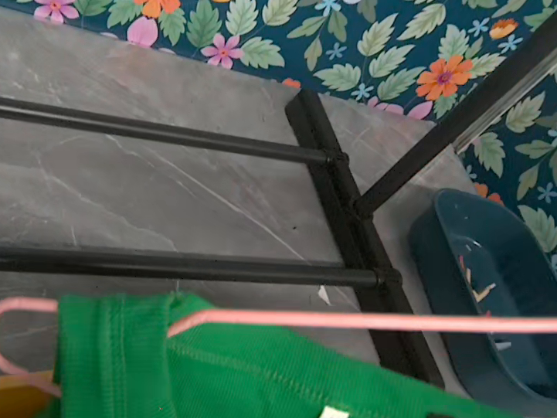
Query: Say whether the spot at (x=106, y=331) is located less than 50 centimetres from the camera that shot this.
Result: yes
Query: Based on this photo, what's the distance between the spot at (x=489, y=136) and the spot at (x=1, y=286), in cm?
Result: I get 83.4 centimetres.
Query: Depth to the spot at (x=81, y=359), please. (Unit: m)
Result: I'd say 0.199 metres.
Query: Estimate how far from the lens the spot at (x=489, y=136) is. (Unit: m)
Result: Maybe 0.972 metres.
